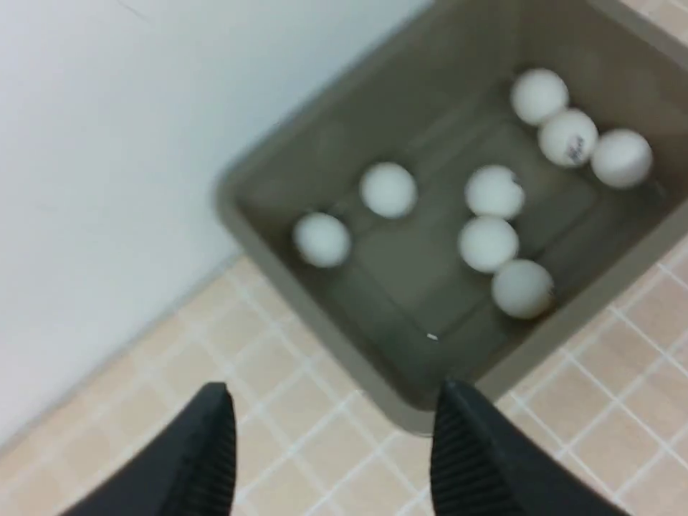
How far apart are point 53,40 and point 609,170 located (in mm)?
373

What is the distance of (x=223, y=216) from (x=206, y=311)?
0.11 metres

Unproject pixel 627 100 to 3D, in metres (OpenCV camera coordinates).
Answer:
(0.206, -0.114, 0.483)

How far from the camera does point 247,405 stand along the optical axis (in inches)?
18.69

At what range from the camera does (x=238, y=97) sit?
0.41 m

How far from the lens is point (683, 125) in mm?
455

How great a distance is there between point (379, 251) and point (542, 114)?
16.1cm

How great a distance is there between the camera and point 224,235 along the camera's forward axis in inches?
19.80

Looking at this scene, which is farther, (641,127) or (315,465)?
(641,127)

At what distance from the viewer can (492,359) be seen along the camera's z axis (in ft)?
1.47

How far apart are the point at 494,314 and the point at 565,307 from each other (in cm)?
10.1

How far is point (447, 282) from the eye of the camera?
489mm

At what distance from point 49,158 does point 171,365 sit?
0.21 m

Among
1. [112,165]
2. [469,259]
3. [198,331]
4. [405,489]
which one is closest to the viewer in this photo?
[112,165]

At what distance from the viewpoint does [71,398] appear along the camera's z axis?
49.7 cm

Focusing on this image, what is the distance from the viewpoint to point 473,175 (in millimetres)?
520

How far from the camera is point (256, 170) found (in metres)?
0.44

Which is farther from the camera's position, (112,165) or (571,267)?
(571,267)

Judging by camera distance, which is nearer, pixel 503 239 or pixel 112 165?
pixel 112 165

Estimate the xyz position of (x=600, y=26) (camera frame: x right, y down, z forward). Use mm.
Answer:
(180, -163, 467)

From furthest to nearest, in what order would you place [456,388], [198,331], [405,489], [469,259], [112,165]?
1. [198,331]
2. [469,259]
3. [405,489]
4. [112,165]
5. [456,388]

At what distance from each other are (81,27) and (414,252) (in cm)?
28.7

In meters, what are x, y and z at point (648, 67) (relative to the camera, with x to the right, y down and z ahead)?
(0.207, -0.130, 0.454)
